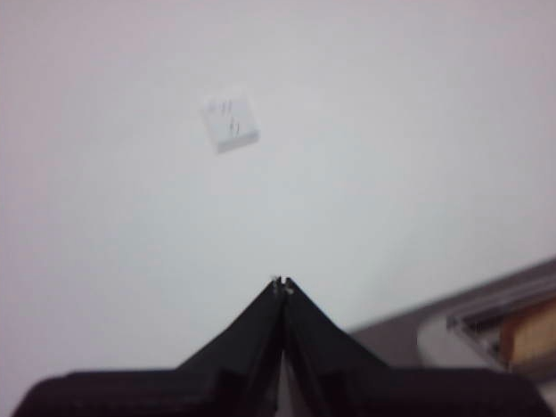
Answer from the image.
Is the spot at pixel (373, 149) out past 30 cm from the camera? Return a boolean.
True
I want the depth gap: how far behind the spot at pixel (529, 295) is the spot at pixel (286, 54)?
27.6 cm
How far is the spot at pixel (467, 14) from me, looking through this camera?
79.1 cm
